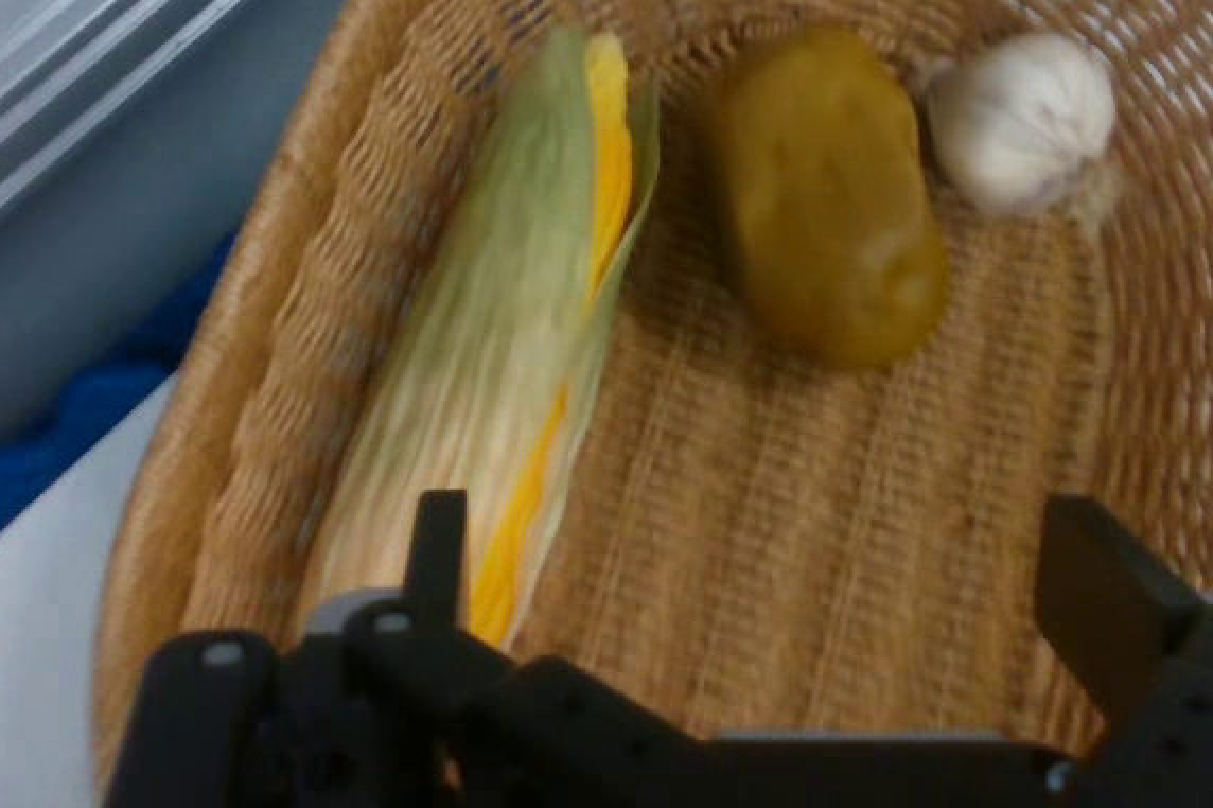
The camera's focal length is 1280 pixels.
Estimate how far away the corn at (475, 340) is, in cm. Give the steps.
Physical size ≈ 5.2 cm
Edges: (405, 315), (596, 384)
Size in the image = √((596 − 405)² + (384 − 315)²) = 203 px
Distance from the camera = focal length × physical size / size in the image = 1280 × 5.2 / 203 = 32.8 cm
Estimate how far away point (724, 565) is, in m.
0.34
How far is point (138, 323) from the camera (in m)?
0.64
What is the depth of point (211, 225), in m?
0.63
